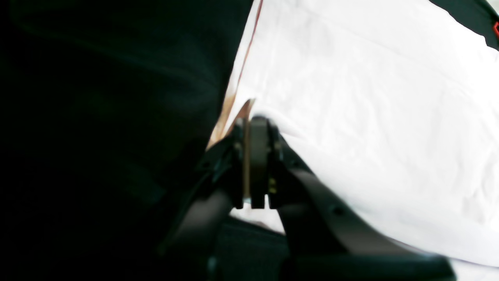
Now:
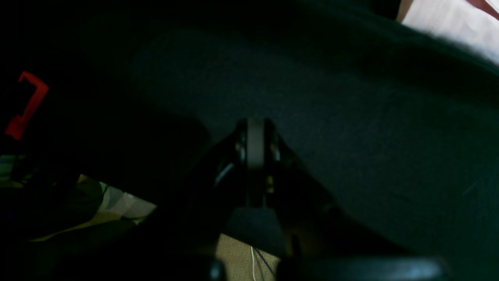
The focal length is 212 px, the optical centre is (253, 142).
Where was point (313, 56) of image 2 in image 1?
[111, 231]
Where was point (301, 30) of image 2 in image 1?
[99, 206]
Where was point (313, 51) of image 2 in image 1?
[111, 226]
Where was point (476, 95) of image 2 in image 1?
[258, 257]
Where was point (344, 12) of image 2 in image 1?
[144, 189]
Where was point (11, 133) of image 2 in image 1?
out of view
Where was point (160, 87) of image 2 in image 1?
out of view
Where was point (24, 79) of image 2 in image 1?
out of view
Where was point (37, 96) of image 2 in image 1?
out of view
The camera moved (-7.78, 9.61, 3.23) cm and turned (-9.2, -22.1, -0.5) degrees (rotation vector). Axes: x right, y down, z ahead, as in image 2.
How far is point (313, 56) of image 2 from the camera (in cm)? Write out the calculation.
Same point in image 1: (111, 231)
Lens distortion: small
Corrected for the turn = (111, 231) rotated by (9.2, 22.1, 0.5) degrees = (212, 182)
Shift in y = 182 - 56 = 126 px
Pixels from centre = 182 - 142 = 40 px
Depth = (focal length × move down - pixels from centre × move ahead) / shift = (212 × 9.61 - 40 × 3.23) / 126 = (2037.32 - 129.2) / 126 = 1908.12 / 126 = 15.1 cm
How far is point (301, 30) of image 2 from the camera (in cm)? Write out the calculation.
Same point in image 1: (99, 206)
Lens distortion: small
Corrected for the turn = (99, 206) rotated by (9.2, 22.1, 0.5) degrees = (203, 162)
Shift in y = 162 - 30 = 132 px
Pixels from centre = 162 - 142 = 20 px
Depth = (focal length × move down - pixels from centre × move ahead) / shift = (212 × 9.61 - 20 × 3.23) / 132 = (2037.32 - 64.6) / 132 = 1972.72 / 132 = 14.9 cm
